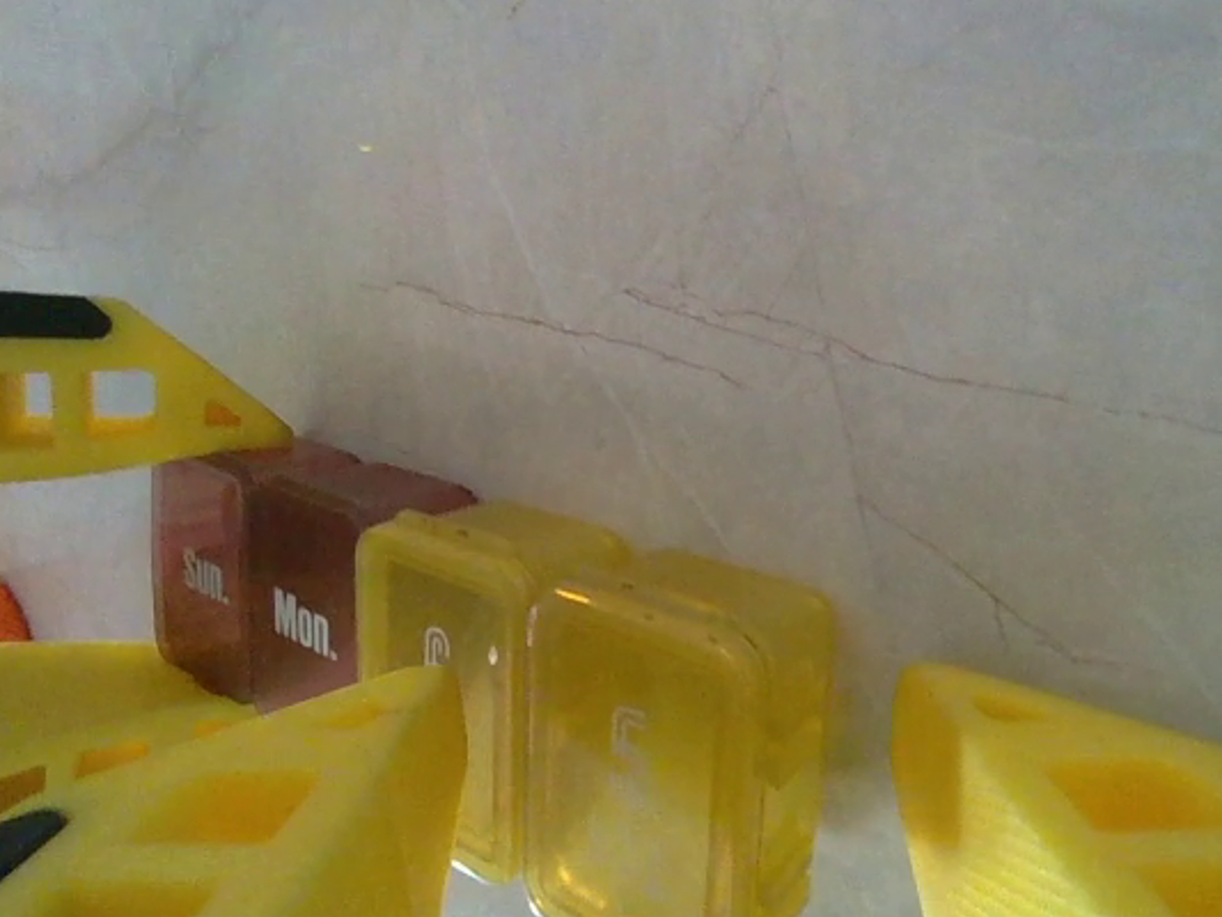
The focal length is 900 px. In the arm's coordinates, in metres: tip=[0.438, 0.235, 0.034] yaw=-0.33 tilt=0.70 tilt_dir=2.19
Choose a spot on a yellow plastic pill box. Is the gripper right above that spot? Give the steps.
Yellow plastic pill box: at (679, 670)
Spot straight below the gripper: (675, 714)
Offset right in the picture ≈ 0.003 m
Offset up in the picture ≈ 0.006 m
Picture right, in the arm's axes = (cos(yaw), sin(yaw)) = (cos(-0.33), sin(-0.33)) = (0.946, -0.324)
Picture up, in the arm's axes = (-sin(yaw), cos(yaw)) = (0.324, 0.946)
Move = offset right * picture right + offset up * picture up = 0.003 * (0.946, -0.324) + 0.006 * (0.324, 0.946) = (0.005, 0.005) m
New position = tip + move = (0.438, 0.235) + (0.005, 0.005) = (0.443, 0.240) m
Length of the move = sqrt(0.005^2 + 0.005^2) = 0.007 m
Lined up (within 0.02 m)? 0.007 < 0.02, so yes
